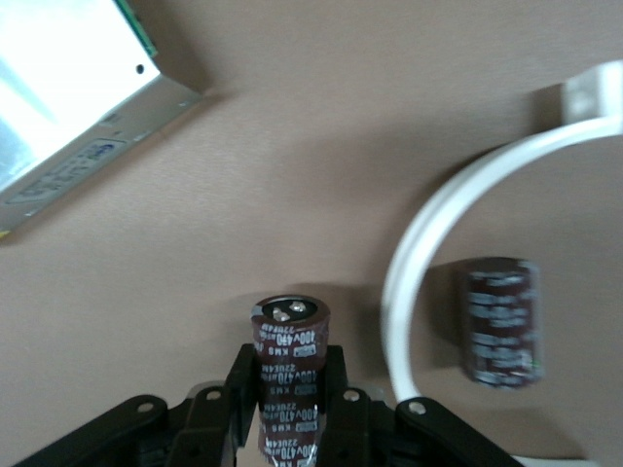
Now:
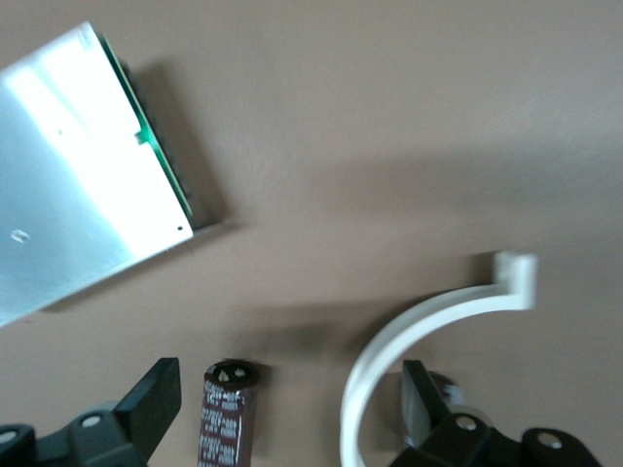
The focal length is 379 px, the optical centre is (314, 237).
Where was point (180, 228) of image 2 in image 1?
[140, 68]
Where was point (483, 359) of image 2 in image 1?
[557, 231]
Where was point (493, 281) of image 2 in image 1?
[565, 121]
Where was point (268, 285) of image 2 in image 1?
[271, 170]
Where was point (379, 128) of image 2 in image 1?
out of view
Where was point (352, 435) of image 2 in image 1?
[405, 342]
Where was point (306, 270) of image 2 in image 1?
[318, 143]
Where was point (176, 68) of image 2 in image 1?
out of view
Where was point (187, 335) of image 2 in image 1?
[176, 252]
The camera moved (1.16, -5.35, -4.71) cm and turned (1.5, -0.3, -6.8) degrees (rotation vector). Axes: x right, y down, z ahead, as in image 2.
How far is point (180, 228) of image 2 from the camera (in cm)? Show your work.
In image 1: (140, 68)
Lens distortion: small
With the camera's turn undone = (140, 68) rotated by (-1.5, 0.3, 6.8) degrees = (165, 61)
Parallax in y = 61 - 228 = -167 px
Pixels from centre = 61 - 237 = -176 px
Depth = (focal length * move down - pixels from centre * move ahead) / parallax = (379 * (-5.35) - (-176) * (-4.71)) / (-167) = (-2027.65 - 828.96) / (-167) = -2856.61 / (-167) = 17.1 cm
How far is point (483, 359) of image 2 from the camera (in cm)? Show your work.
In image 1: (557, 231)
Lens distortion: small
With the camera's turn undone = (557, 231) rotated by (-1.5, 0.3, 6.8) degrees = (558, 270)
Parallax in y = 270 - 359 = -89 px
Pixels from centre = 270 - 237 = 33 px
Depth = (focal length * move down - pixels from centre * move ahead) / parallax = (379 * (-5.35) - 33 * (-4.71)) / (-89) = (-2027.65 - (-155.43)) / (-89) = -1872.22 / (-89) = 21.0 cm
